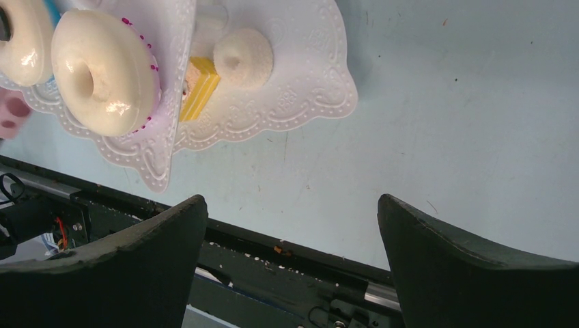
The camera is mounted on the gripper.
**Does the yellow cake have to shift right or left so it's in the horizontal middle of the photo?**
Right.

**Does the donut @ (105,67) lie closer to the camera than the yellow cake, or farther from it?**
Closer.

**keeping the gripper still, which horizontal direction in the frame should the donut go to line up with it?**
Right.

